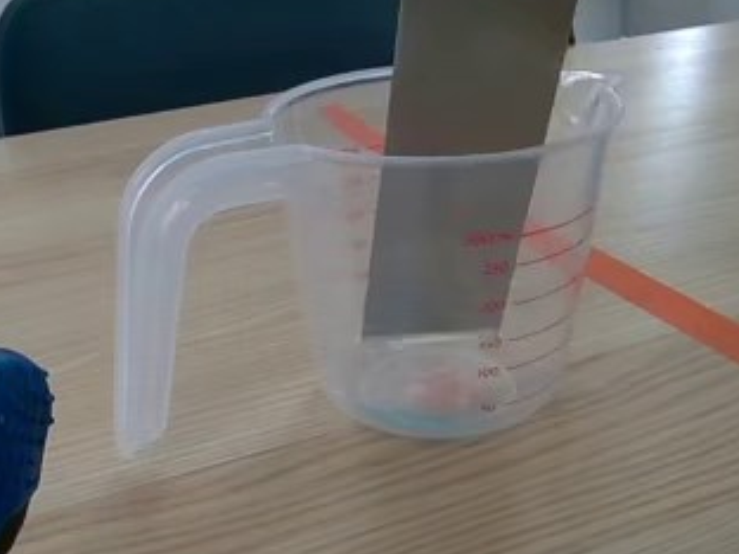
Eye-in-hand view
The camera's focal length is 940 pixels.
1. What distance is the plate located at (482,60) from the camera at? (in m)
About 0.23 m.
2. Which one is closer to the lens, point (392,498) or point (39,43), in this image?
Point (392,498).
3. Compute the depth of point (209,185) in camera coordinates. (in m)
About 0.23 m.
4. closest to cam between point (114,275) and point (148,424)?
Point (148,424).
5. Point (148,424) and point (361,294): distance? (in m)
About 0.07 m.
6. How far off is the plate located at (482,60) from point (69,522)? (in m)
About 0.15 m.
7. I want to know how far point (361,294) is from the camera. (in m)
About 0.24 m.
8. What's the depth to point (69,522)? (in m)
About 0.23 m.
